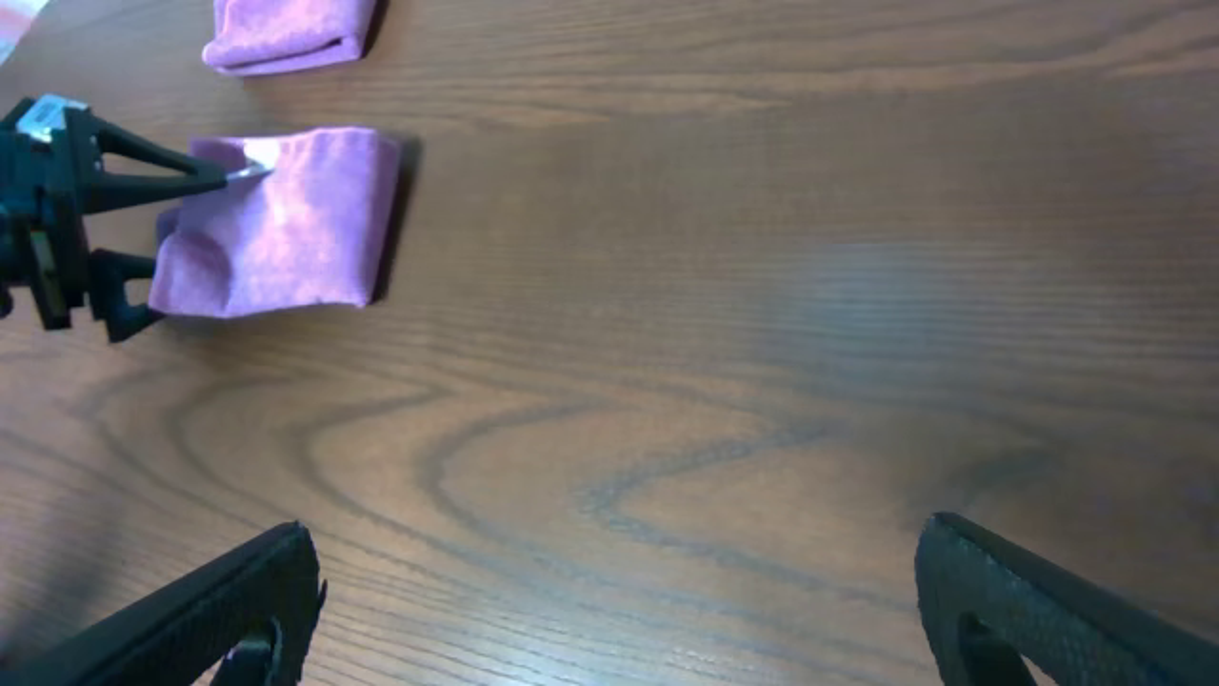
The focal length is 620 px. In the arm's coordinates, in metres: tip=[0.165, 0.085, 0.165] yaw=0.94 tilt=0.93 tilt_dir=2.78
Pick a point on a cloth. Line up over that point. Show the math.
Cloth: pixel (273, 241)
Going straight down, the gripper lands at: (753, 612)
Offset right in the picture ≈ -0.261 m
Offset up in the picture ≈ 0.207 m
Picture right, in the arm's axes = (cos(yaw), sin(yaw)) = (cos(0.94), sin(0.94)) = (0.590, 0.808)
Picture up, in the arm's axes = (-sin(yaw), cos(yaw)) = (-0.808, 0.590)
Move = offset right × picture right + offset up × picture up = -0.261 × (0.590, 0.808) + 0.207 × (-0.808, 0.590) = (-0.321, -0.089) m
Target = tip + move = (0.165, 0.085) + (-0.321, -0.089) = (-0.156, -0.004) m
Length of the move = √((-0.321)² + (-0.089)²) = 0.333 m
Lined up before the move (within 0.02 m)? 0.333 ≥ 0.02, so no
